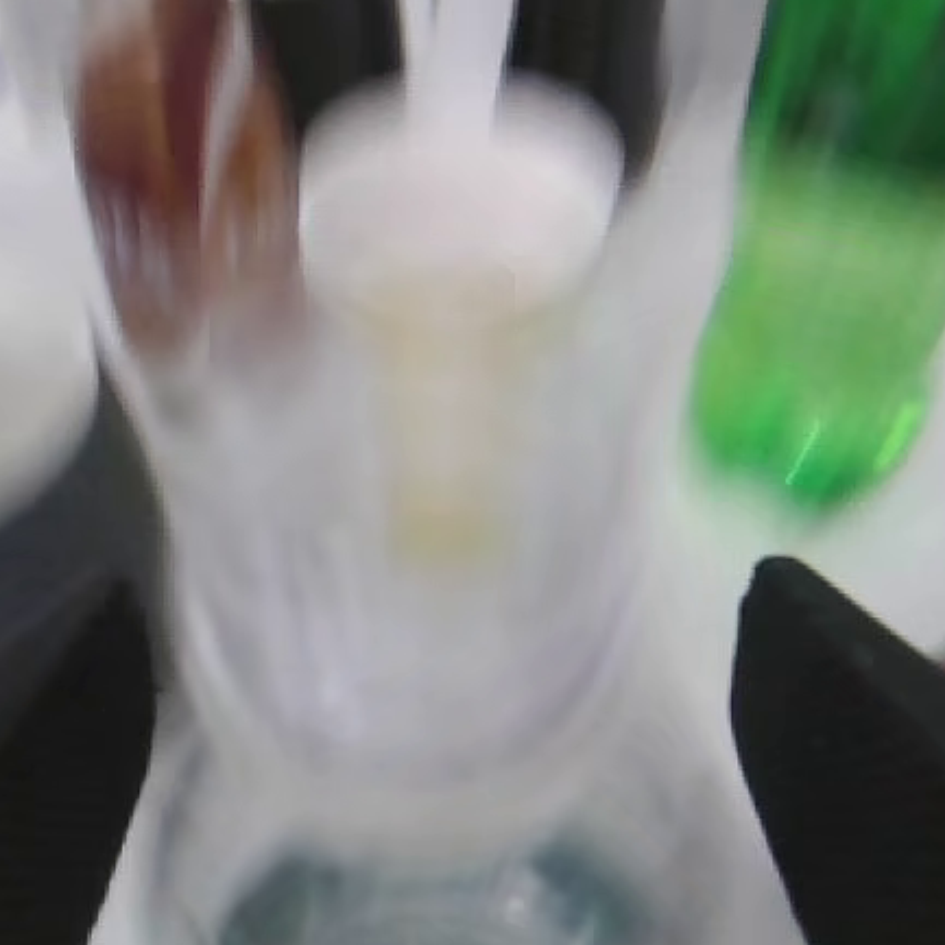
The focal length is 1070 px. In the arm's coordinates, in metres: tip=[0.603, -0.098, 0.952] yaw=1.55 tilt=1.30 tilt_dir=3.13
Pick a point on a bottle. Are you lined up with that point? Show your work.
Bottle: pixel (413, 492)
Spot straight below the gripper: below the picture
Gap right in the picture ≈ -0.011 m
Gap up in the picture ≈ 0.156 m
Picture right, in the arm's axes = (cos(yaw), sin(yaw)) = (cos(1.55), sin(1.55)) = (0.021, 1.000)
Picture up, in the arm's axes = (-sin(yaw), cos(yaw)) = (-1.000, 0.021)
Move = gap right * picture right + gap up * picture up = -0.011 * (0.021, 1.000) + 0.156 * (-1.000, 0.021) = (-0.156, -0.008) m
Goal = tip + move = (0.603, -0.098) + (-0.156, -0.008) = (0.447, -0.106) m
Distance to move = sqrt((-0.156)^2 + (-0.008)^2) = 0.156 m
Lined up (within 0.02 m)? 0.156 >= 0.02, so no
